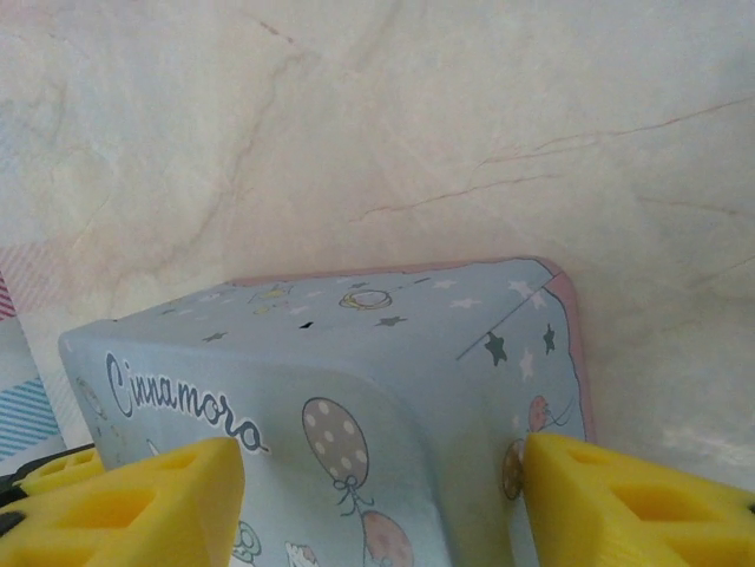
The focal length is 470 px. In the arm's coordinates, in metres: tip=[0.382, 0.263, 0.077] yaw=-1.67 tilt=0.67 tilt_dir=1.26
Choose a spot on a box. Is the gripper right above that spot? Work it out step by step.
Box: at (375, 392)
Spot straight below the gripper: (379, 460)
Offset right in the image ≈ 0.006 m
Offset up in the image ≈ 0.022 m
Image right, in the arm's axes = (cos(yaw), sin(yaw)) = (cos(-1.67), sin(-1.67)) = (-0.099, -0.995)
Image up, in the arm's axes = (-sin(yaw), cos(yaw)) = (0.995, -0.099)
Move = offset right · image right + offset up · image up = 0.006 · (-0.099, -0.995) + 0.022 · (0.995, -0.099) = (0.021, -0.008) m
Goal = tip + move = (0.382, 0.263) + (0.021, -0.008) = (0.403, 0.255) m
Distance to move = √(0.021² + (-0.008)²) = 0.022 m
Lined up (within 0.02 m)? 0.022 ≥ 0.02, so no
